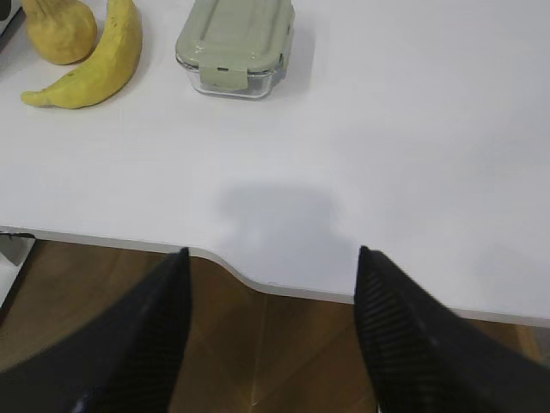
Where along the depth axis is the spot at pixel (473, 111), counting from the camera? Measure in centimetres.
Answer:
about 44.2 centimetres
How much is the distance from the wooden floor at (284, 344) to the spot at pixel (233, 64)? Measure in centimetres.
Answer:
about 83.2 centimetres
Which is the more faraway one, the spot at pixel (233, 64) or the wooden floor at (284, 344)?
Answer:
the wooden floor at (284, 344)
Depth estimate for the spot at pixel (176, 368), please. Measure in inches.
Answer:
about 4.2 inches
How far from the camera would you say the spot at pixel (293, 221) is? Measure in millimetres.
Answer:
about 362 millimetres
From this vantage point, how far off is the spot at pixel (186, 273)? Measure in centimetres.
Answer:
about 11.3 centimetres
